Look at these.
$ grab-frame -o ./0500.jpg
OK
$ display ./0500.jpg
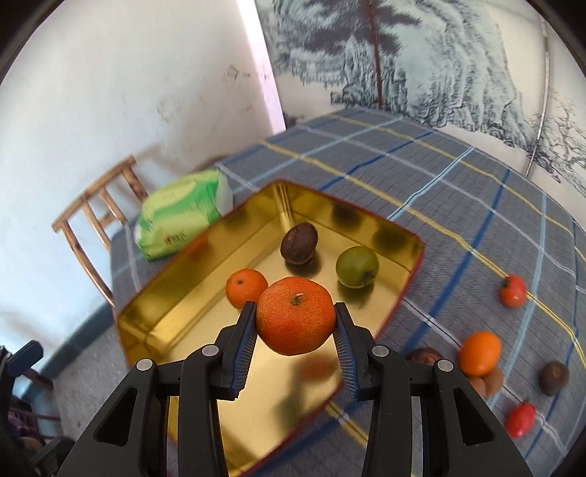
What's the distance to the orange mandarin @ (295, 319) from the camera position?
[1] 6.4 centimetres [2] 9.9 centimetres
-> 2
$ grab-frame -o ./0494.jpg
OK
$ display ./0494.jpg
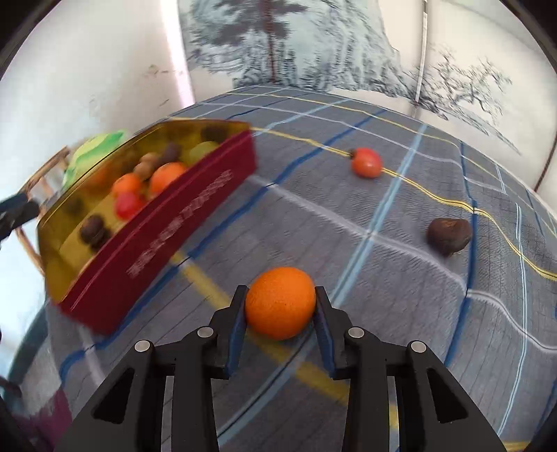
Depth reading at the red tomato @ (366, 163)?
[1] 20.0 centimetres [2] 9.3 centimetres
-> 1
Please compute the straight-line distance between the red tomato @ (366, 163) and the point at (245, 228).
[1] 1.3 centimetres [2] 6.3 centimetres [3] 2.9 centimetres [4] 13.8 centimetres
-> 4
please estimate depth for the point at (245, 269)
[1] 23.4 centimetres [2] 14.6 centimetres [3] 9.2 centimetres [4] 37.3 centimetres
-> 2
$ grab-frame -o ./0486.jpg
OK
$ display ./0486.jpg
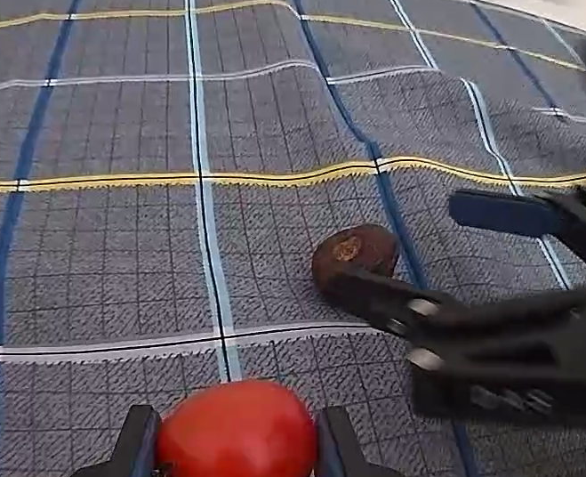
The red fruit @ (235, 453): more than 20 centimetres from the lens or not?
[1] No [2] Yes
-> 1
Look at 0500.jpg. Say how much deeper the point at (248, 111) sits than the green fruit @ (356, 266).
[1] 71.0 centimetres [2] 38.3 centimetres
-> 1
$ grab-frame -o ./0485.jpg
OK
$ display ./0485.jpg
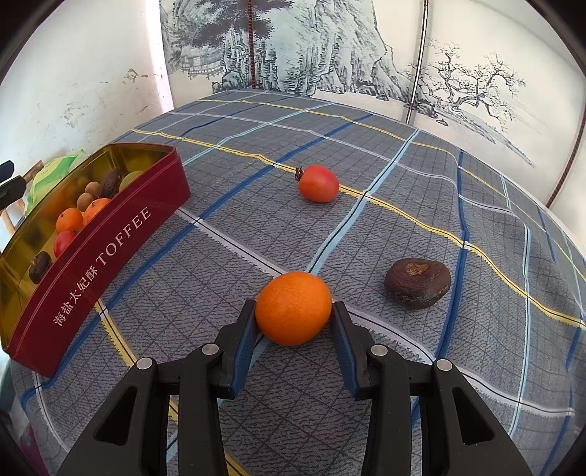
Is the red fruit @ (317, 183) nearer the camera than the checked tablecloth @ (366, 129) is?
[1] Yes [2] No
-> 1
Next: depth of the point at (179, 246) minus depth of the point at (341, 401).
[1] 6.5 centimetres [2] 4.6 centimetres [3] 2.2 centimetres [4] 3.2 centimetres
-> 1
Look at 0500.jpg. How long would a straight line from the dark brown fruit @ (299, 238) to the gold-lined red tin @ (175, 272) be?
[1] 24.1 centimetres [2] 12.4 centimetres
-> 2
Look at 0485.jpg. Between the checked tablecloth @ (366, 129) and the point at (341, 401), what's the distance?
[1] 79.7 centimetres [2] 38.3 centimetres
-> 2
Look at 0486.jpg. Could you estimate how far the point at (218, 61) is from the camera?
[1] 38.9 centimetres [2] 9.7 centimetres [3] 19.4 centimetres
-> 1
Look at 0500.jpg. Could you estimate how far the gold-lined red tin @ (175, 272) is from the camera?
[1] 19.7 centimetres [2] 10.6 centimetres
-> 1
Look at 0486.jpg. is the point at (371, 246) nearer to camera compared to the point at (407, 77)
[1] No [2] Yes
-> 2
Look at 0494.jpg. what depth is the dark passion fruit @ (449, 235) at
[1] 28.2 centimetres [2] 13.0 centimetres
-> 2
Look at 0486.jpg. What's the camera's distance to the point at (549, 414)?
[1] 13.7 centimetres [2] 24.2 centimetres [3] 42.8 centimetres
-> 1
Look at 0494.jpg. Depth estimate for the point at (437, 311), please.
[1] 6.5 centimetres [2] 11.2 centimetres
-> 2
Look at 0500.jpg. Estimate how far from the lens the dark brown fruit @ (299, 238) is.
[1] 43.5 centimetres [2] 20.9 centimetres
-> 2
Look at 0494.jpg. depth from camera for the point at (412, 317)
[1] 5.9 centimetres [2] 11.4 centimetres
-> 2
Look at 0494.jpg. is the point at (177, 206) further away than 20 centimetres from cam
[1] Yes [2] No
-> 2
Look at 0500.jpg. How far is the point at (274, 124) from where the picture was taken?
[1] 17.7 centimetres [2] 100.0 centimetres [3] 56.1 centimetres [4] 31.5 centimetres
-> 2
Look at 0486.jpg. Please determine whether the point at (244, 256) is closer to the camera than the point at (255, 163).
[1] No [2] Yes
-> 2
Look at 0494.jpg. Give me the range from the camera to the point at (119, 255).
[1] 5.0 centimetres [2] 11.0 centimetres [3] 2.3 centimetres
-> 2
